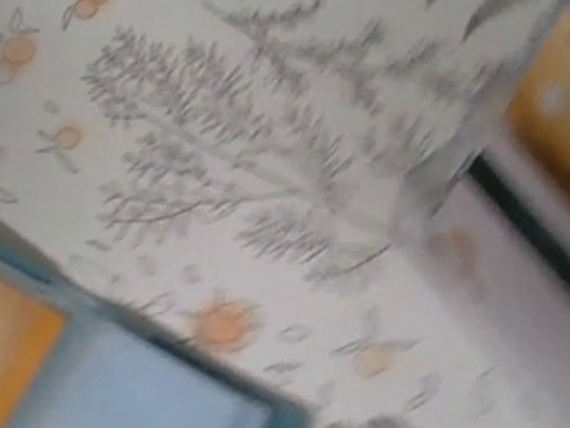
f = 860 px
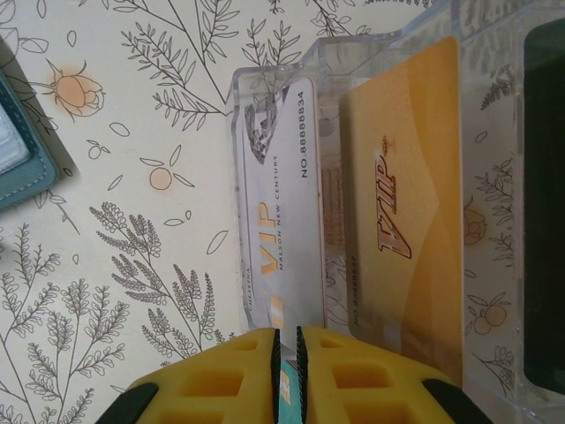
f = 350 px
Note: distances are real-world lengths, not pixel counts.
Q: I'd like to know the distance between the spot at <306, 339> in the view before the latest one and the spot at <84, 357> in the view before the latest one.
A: approx. 70 mm
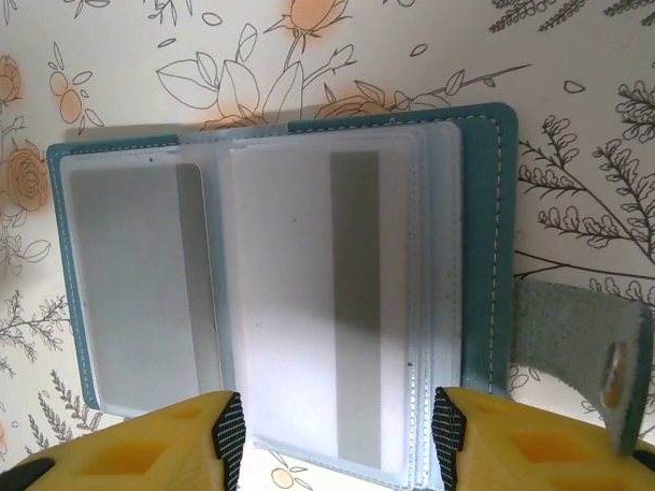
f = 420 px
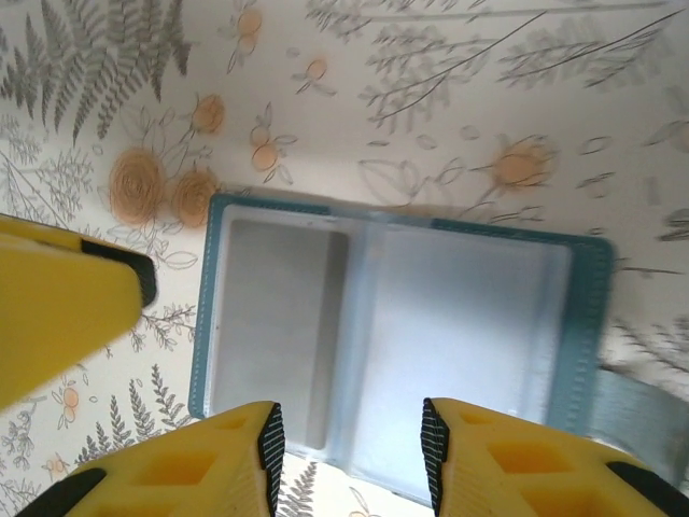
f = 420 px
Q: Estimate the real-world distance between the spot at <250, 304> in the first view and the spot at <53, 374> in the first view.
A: approx. 66 mm
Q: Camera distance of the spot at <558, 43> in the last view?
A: approx. 136 mm
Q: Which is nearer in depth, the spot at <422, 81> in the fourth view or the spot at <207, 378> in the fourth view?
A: the spot at <422, 81> in the fourth view
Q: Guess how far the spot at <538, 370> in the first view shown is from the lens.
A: approx. 246 mm
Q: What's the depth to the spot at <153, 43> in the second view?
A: approx. 138 mm
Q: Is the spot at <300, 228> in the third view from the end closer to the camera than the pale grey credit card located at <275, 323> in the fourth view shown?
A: yep
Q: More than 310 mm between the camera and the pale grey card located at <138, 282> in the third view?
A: nope
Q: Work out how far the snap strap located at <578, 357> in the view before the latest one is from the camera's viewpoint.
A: approx. 91 mm
